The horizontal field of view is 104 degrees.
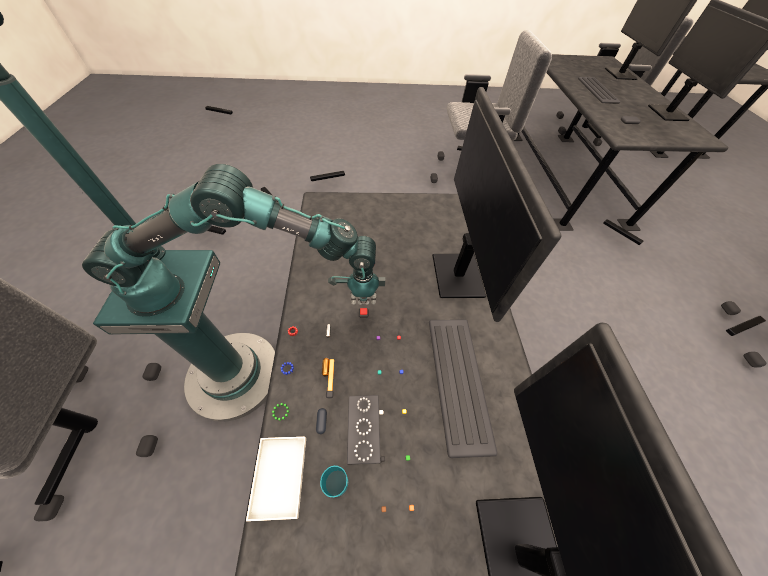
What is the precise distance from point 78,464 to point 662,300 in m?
3.514

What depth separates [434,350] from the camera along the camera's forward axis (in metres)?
0.999

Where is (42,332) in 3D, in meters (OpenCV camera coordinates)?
(-1.124, 0.147, 0.995)

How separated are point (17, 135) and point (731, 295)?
6.269 meters

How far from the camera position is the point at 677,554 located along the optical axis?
0.341 metres

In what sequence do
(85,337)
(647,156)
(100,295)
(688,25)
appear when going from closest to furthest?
1. (85,337)
2. (100,295)
3. (688,25)
4. (647,156)

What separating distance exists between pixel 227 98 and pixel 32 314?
3536 millimetres

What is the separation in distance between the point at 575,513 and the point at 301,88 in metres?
4.567

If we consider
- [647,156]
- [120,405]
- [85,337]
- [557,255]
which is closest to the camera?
[85,337]

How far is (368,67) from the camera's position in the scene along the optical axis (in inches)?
151.02

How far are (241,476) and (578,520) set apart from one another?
1427 mm

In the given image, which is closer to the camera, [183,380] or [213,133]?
[183,380]

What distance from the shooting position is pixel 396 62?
3.804m

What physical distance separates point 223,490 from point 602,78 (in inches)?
149.56

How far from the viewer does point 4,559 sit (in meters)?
1.212

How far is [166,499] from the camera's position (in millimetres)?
1345

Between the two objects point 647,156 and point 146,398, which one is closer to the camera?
point 146,398

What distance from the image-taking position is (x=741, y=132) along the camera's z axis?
3.614 m

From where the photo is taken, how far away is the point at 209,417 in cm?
150.5

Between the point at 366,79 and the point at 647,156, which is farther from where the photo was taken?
the point at 366,79

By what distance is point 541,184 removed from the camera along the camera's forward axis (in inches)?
111.56

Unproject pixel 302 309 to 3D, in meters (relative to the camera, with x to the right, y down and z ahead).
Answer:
(-0.293, 0.077, 1.087)

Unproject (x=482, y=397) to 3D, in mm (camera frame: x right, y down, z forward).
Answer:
(298, 332, 916)
